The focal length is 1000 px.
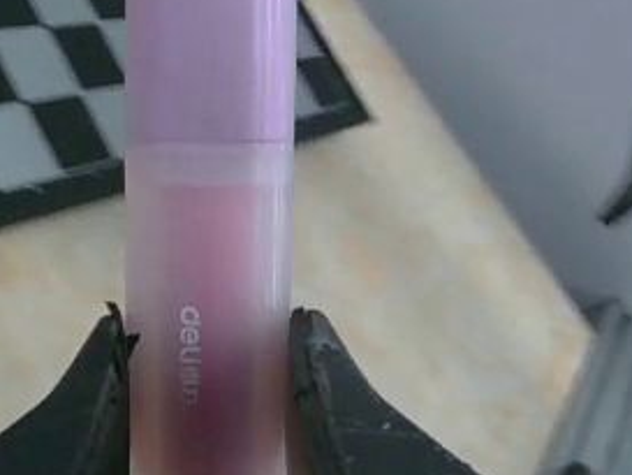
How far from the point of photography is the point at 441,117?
2.479ft

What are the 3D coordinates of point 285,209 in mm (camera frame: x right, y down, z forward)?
(-5, -4, 141)

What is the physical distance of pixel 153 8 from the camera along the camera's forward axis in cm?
13.2

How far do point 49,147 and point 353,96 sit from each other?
0.257 meters

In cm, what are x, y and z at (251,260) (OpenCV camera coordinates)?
(-0.9, 0.3, 13.7)

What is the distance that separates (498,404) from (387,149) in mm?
179

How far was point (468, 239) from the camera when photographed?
0.698m

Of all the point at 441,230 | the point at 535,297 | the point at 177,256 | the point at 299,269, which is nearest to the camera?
the point at 177,256

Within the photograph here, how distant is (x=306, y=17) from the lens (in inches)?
25.08

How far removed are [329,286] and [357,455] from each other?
46.2 cm

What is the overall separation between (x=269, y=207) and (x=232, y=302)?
14 mm

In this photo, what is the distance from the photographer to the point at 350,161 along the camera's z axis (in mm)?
631

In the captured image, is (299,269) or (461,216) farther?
(461,216)

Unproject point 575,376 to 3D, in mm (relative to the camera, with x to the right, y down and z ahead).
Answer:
(178, 96, 722)

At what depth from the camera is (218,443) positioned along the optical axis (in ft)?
0.458

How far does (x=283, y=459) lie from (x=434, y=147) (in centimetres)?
59.3

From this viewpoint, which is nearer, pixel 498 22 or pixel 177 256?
pixel 177 256

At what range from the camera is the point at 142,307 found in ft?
0.451

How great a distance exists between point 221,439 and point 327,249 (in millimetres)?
432

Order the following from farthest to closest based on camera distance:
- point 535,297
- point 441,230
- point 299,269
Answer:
point 535,297 → point 441,230 → point 299,269

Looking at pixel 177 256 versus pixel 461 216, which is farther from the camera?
pixel 461 216

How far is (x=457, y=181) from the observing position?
28.62 inches

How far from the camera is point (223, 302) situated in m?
0.137
